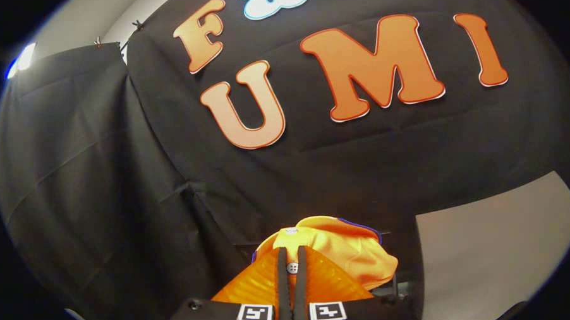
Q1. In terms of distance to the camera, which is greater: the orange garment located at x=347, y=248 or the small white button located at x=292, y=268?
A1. The orange garment.

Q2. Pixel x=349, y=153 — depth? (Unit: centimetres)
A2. Roughly 64.6 centimetres.

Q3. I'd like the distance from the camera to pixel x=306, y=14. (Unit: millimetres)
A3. Roughly 450 millimetres.

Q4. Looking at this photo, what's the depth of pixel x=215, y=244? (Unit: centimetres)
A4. Roughly 87.8 centimetres.

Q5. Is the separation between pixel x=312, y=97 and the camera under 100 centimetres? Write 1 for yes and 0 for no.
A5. 1

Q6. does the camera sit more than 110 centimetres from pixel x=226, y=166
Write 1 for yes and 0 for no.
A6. 0

